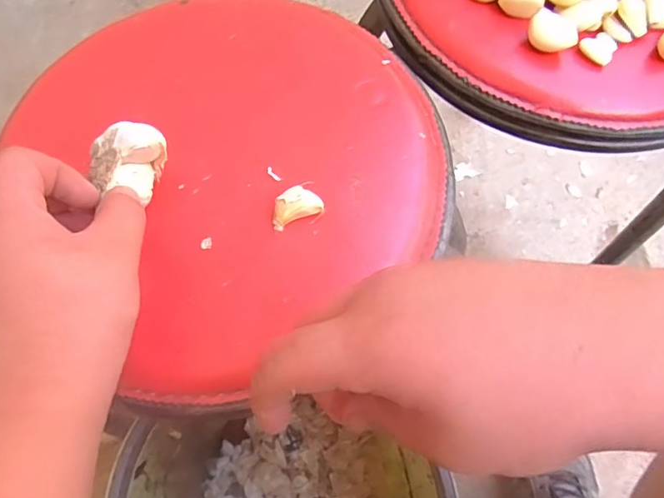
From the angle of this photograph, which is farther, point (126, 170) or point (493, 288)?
point (126, 170)

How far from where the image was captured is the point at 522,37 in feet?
1.147

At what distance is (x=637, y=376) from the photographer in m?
0.161

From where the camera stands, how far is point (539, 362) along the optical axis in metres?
0.165

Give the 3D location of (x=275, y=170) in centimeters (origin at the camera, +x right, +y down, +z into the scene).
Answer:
(-3.4, -4.7, 31.1)

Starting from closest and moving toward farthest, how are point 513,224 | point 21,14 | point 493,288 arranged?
point 493,288 < point 513,224 < point 21,14

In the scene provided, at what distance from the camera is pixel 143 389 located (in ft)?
0.890

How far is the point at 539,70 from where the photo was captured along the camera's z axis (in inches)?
14.04

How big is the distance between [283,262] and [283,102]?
4.27 inches

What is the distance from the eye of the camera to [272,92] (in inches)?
13.10

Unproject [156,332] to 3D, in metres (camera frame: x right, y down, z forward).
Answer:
(-0.095, 0.045, 0.275)

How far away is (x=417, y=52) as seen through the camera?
14.37 inches

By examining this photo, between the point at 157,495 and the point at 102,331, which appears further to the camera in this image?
the point at 157,495

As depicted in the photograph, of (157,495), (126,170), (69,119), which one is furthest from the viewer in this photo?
(157,495)

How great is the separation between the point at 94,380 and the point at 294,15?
0.891 feet

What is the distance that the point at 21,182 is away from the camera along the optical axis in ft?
0.728

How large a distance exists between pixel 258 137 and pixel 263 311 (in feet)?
0.362

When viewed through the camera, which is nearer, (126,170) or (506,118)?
(126,170)

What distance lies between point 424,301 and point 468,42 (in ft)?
0.779

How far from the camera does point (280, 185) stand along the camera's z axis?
0.308 m

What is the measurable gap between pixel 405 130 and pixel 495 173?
0.524m

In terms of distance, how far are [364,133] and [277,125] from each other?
54 millimetres

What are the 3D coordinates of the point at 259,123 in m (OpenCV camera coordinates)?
(-0.045, -0.078, 0.324)
